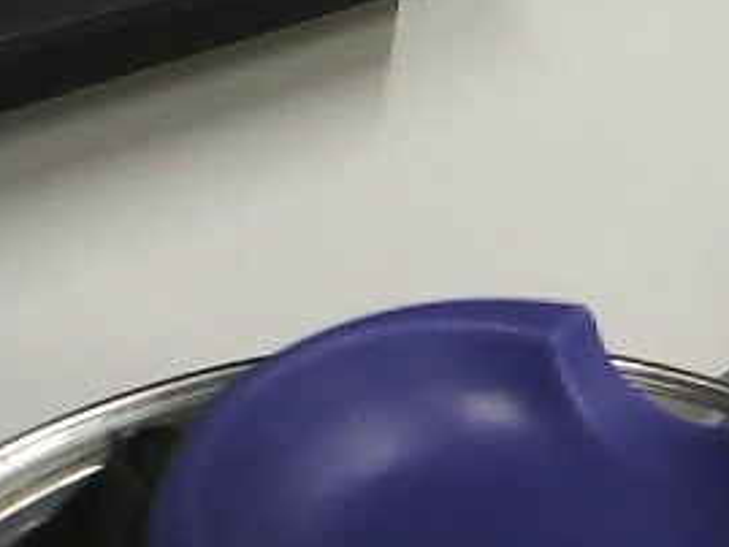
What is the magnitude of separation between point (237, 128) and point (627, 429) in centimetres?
43.2

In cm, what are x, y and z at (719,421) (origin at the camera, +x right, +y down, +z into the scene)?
(7.2, 3.0, 26.9)

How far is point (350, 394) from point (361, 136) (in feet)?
1.520

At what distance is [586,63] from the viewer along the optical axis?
0.655 meters

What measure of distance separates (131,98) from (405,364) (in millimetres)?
398

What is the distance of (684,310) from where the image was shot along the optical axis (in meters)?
0.757

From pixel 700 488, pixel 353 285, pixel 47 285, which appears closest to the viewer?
pixel 700 488

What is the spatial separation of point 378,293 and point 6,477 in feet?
1.284

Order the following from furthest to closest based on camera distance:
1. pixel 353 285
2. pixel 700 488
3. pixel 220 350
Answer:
pixel 353 285 > pixel 220 350 > pixel 700 488

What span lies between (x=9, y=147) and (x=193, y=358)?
0.117 meters

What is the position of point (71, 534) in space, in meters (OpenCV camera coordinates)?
(-0.019, 0.017, 0.095)

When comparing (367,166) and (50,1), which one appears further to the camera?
(367,166)

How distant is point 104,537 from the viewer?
0.096 m

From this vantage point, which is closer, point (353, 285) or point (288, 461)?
point (288, 461)

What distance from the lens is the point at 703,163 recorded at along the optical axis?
73.9 centimetres

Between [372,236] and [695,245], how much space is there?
24.5 cm

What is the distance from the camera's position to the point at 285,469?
0.357 ft

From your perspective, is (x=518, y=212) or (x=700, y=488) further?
(x=518, y=212)

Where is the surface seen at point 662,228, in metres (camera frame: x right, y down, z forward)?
(0.164, -0.024, 0.726)

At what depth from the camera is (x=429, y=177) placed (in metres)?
0.603

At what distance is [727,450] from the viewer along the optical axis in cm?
10.6

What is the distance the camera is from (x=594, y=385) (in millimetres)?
113

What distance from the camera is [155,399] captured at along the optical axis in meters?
0.228
